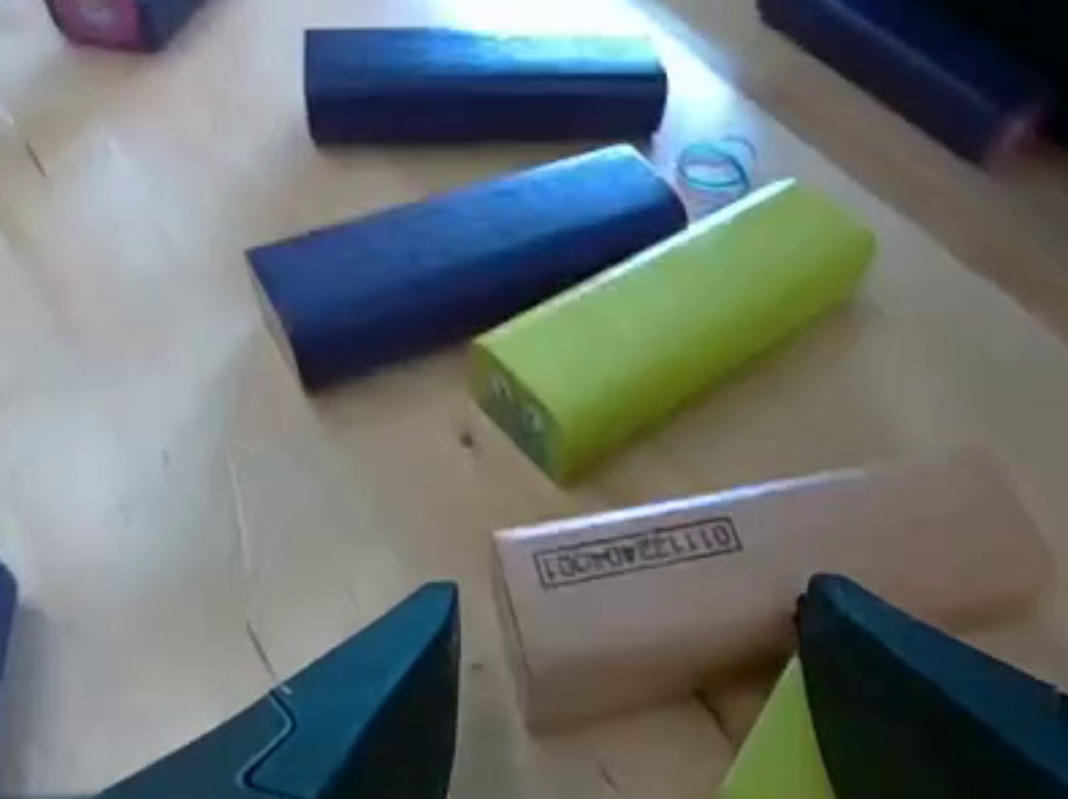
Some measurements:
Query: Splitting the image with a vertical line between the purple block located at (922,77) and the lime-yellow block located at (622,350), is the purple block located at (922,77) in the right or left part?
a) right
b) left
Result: a)
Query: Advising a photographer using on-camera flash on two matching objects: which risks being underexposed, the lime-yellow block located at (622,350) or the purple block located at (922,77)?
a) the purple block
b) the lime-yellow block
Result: a)
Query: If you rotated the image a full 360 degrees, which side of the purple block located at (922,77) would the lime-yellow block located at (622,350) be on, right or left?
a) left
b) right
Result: a)
